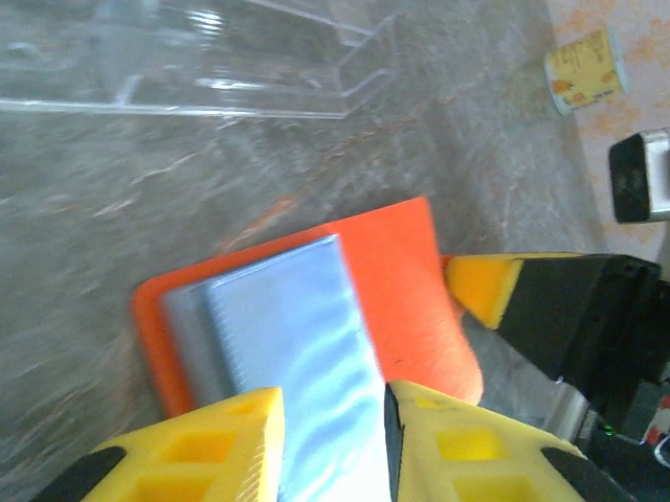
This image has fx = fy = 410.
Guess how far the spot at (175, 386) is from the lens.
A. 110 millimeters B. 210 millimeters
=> A
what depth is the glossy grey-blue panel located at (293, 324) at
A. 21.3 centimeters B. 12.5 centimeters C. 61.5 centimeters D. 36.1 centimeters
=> B
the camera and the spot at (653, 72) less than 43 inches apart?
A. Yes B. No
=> A
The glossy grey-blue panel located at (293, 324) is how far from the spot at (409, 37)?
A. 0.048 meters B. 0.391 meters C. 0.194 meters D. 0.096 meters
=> C
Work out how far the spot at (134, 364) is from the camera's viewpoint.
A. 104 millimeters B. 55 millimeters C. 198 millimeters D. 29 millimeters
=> A
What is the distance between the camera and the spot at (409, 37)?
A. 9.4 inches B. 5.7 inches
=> A
